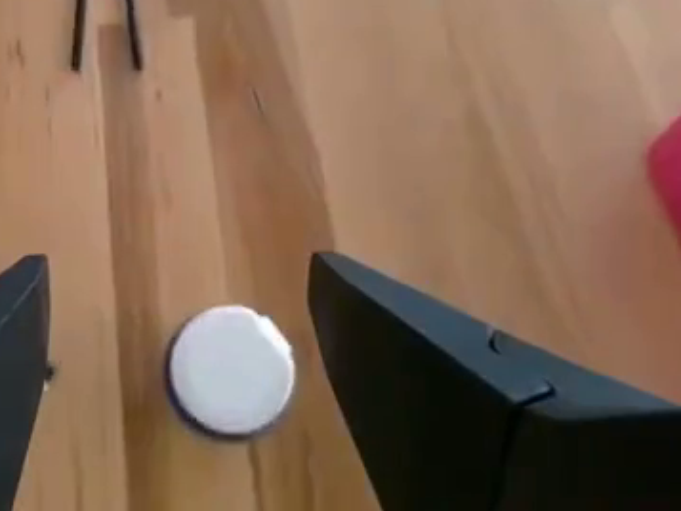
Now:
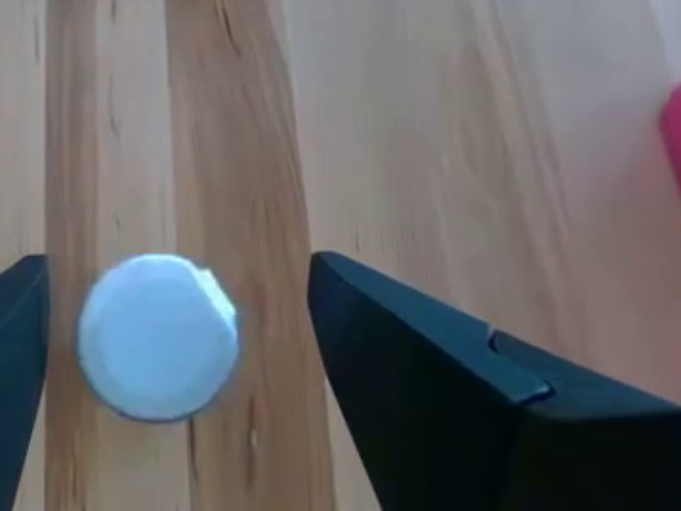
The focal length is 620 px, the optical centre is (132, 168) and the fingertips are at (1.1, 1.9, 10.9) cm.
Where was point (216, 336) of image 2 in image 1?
[277, 369]
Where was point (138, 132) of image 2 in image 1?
[188, 201]
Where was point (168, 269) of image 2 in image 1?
[235, 318]
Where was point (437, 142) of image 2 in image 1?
[449, 191]
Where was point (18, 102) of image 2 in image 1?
[83, 181]
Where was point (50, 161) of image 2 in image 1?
[115, 230]
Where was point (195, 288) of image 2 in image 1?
[257, 332]
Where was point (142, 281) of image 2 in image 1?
[215, 328]
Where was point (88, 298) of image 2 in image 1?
[176, 343]
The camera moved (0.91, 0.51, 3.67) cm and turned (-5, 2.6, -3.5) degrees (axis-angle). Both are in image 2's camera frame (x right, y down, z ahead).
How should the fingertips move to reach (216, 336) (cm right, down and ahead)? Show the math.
In image 1: (277, 369)
Lens distortion: small
Corrected for the turn = (277, 369) rotated by (5, -2.6, 3.5) degrees = (234, 316)
Parallax in y = 316 - 336 = -20 px
Pixels from centre = 316 - 168 = 148 px
Depth = (focal length * move down - pixels from centre * move ahead) / parallax = (620 * 0.51 - 148 * 3.67) / (-20) = (316.2 - 543.16) / (-20) = -226.96 / (-20) = 11.3 cm
Right of the camera = (x - centre x) * depth / focal length = (216 - 132) * 11.3 / 620 = 1.5 cm
Down from the camera = (y - centre y) * depth / focal length = (336 - 168) * 11.3 / 620 = 3.1 cm
Offset = (right, down, depth) - fingertips = (1.5, 3.1, 11.3) - (1.1, 1.9, 10.9) = (0.4, 1.2, 0.4) cm
Between the fingers? maybe
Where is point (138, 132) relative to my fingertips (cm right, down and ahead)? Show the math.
In image 1: (188, 201)
Lens distortion: small
Corrected for the turn = (188, 201) rotated by (5, -2.6, 3.5) degrees = (159, 149)
Parallax in x = 159 - 138 = 21 px
Pixels from centre = 159 - 132 = 27 px
Depth = (focal length * move right - pixels from centre * move ahead) / parallax = (620 * 0.91 - 27 * 3.67) / 21 = (564.2 - 99.09) / 21 = 465.11 / 21 = 22.1 cm
Right of the camera = (x - centre x) * depth / focal length = (138 - 132) * 22.1 / 620 = 0.2 cm
Down from the camera = (y - centre y) * depth / focal length = (132 - 168) * 22.1 / 620 = -1.3 cm
Offset = (right, down, depth) - fingertips = (0.2, -1.3, 22.1) - (1.1, 1.9, 10.9) = (-0.9, -3.2, 11.2) cm
Between the fingers? no
